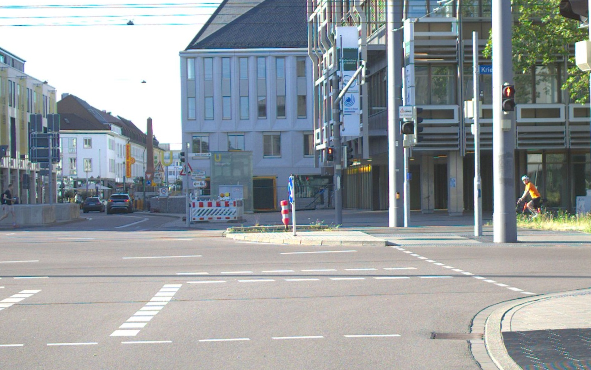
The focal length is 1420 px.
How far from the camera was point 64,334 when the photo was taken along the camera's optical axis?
13853 millimetres

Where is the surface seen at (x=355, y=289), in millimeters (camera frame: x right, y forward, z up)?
(815, 19322, -1411)

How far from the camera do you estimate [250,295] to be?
1834 centimetres

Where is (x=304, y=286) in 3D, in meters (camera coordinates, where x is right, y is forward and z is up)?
(0.12, 19.76, -1.40)

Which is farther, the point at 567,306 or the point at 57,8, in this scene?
the point at 57,8

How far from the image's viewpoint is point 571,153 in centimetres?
7046

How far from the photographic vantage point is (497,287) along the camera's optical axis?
1960 cm

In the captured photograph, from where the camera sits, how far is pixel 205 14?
37.2 m

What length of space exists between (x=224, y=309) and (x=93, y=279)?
542 centimetres

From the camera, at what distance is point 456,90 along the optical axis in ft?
237

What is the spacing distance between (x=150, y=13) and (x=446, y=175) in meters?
39.4

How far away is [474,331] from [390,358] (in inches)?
90.2

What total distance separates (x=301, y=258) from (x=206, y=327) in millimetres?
11068

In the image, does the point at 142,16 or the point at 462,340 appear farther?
the point at 142,16

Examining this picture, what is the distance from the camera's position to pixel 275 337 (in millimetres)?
13473

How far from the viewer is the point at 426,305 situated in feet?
55.6

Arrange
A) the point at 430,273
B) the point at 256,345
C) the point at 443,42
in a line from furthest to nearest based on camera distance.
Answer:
1. the point at 443,42
2. the point at 430,273
3. the point at 256,345

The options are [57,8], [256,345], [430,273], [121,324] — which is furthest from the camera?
[57,8]

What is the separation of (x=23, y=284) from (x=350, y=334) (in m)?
7.91

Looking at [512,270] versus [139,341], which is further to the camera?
[512,270]

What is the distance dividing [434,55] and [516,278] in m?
46.0

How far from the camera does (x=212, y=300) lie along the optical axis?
1781cm

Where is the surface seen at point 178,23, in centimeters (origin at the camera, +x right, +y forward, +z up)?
(-304, 3728, 418)
